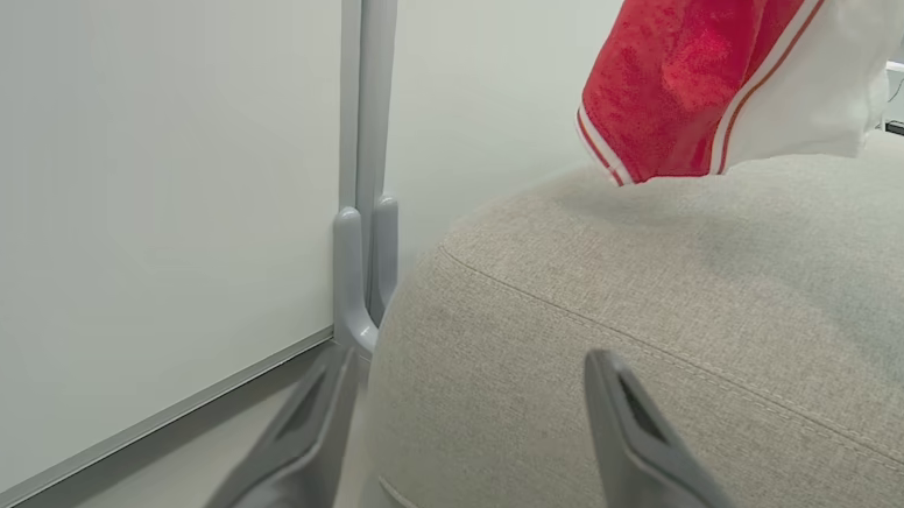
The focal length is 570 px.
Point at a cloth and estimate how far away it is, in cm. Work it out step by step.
Pixel: (735, 78)
Edge pixels: (597, 60), (885, 60)
Apparent size = 885 − 597 = 288 px
Real size ≈ 17.5 cm
Depth = focal length × real size ÷ apparent size = 570 × 17.5 ÷ 288 = 34.6 cm
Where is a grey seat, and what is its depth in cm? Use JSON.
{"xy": [896, 361], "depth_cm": 31.0}
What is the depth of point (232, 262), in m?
0.575
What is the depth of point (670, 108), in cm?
36.9
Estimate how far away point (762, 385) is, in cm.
31.0
